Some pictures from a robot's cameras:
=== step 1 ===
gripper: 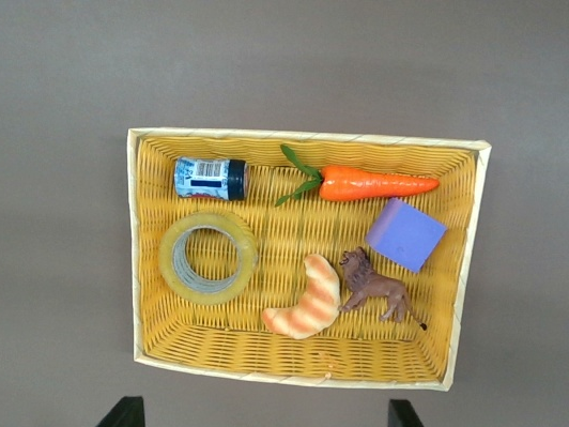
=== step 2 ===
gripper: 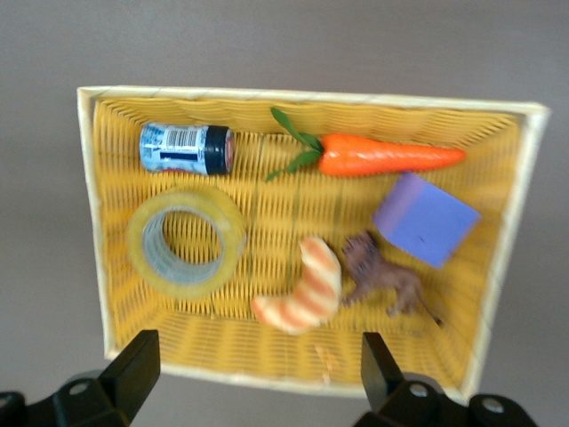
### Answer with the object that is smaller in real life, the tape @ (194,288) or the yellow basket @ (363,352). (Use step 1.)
tape

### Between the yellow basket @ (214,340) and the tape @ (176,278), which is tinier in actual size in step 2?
tape

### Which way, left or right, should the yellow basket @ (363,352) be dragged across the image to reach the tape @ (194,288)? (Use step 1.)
left

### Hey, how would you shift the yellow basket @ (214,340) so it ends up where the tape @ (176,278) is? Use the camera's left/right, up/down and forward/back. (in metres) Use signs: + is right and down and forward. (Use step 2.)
[-0.033, -0.077, -0.031]

